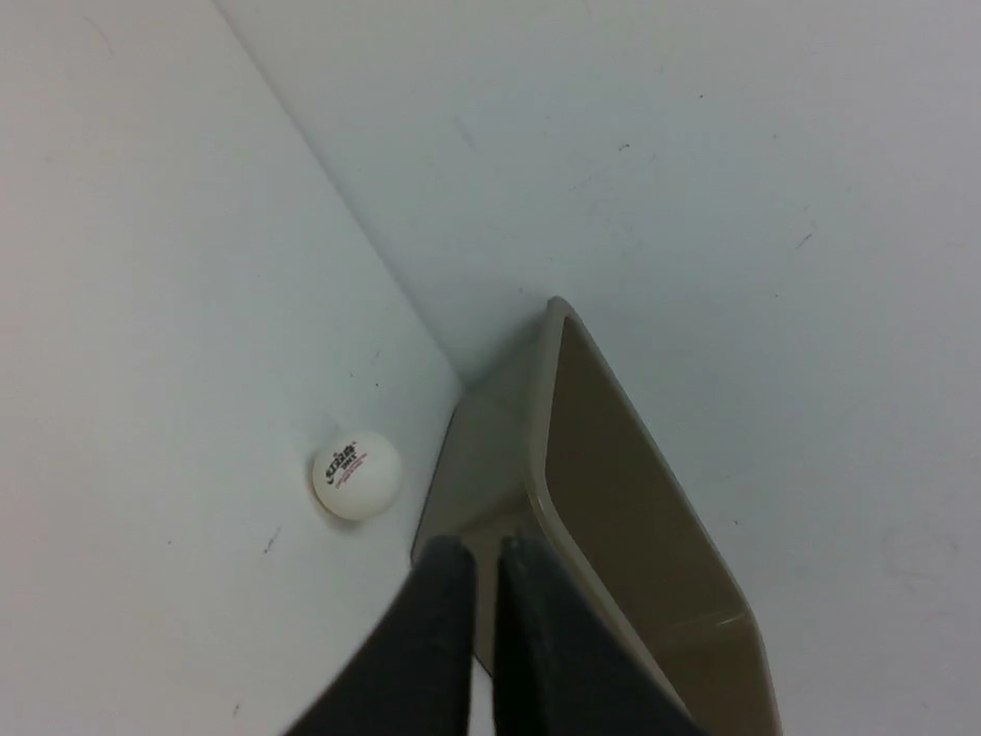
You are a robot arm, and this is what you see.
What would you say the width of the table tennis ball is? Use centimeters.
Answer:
That'd be about 3.8 cm.
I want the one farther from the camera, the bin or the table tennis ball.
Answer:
The bin, it's more distant.
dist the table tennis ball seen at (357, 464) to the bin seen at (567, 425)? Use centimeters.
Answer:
Roughly 22.7 cm in a straight line.
